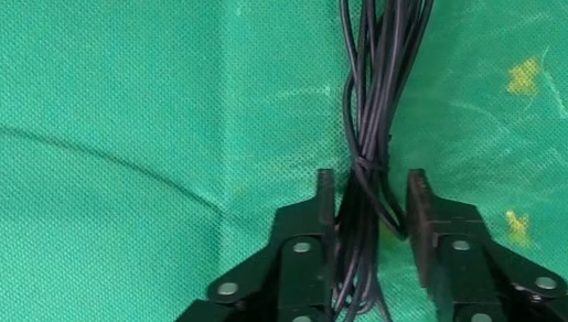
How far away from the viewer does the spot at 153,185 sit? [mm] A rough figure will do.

around 177 millimeters

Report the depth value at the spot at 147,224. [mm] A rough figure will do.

around 178 millimeters

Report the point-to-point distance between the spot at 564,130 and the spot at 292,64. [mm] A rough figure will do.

around 108 millimeters

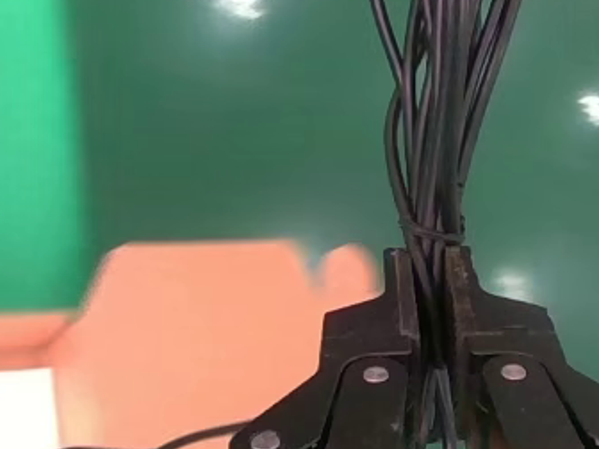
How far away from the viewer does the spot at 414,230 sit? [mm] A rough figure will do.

around 153 millimeters

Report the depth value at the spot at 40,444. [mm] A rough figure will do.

around 466 millimeters

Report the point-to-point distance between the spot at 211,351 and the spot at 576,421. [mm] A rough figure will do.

around 412 millimeters

